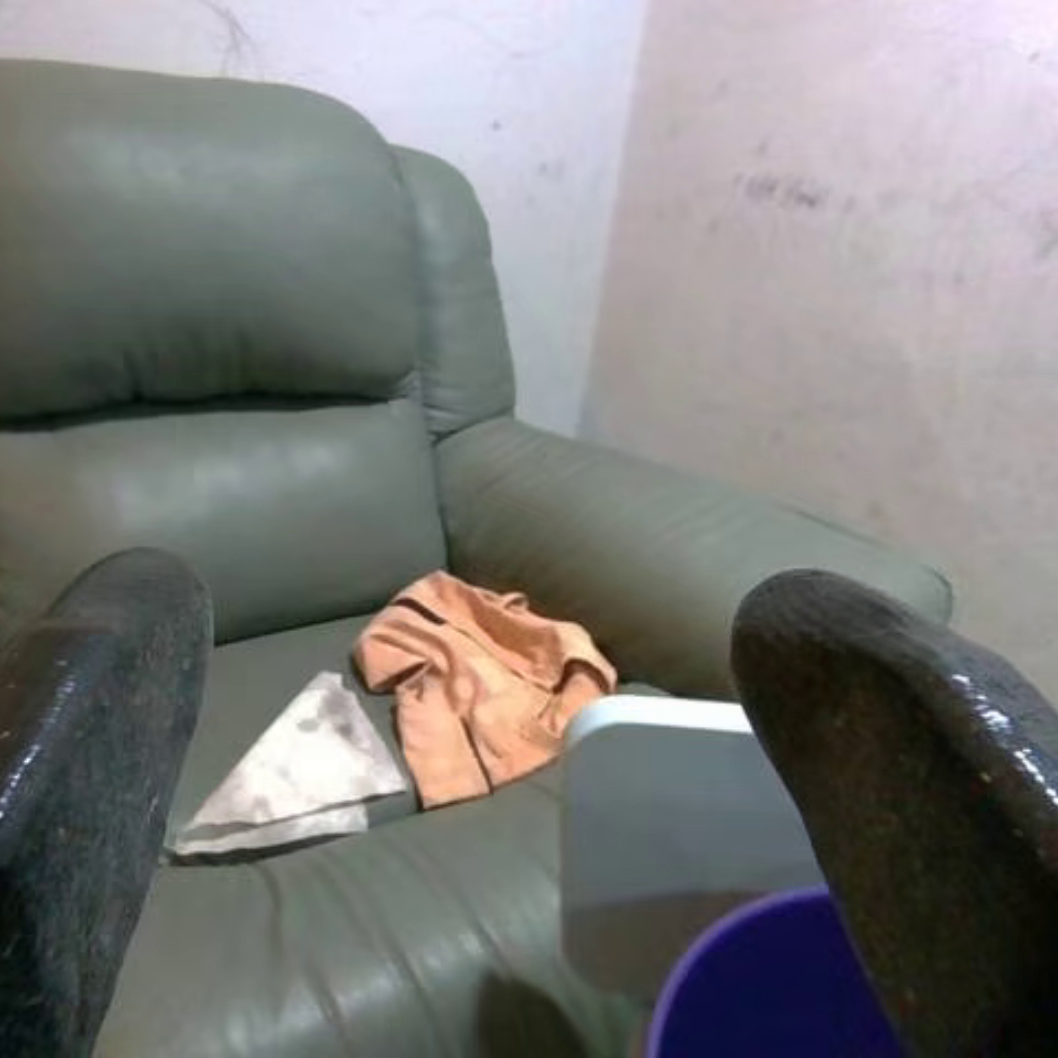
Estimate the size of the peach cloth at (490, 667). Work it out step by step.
Real size ~ 19.9 cm
Edge pixels: (397, 714), (576, 624)
Size in pixels = sqrt((576 - 397)**2 + (714 - 624)**2) = 200 px
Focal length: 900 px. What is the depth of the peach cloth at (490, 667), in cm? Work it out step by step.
Depth = focal length * real size / size in pixels = 900 * 19.9 / 200 = 89.5 cm
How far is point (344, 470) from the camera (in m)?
1.004
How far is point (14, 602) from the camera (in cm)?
85.0
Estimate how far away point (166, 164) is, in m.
0.876
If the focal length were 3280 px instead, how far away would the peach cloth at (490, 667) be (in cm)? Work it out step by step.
Depth = focal length * real size / size in pixels = 3280 * 19.9 / 200 = 326.4 cm
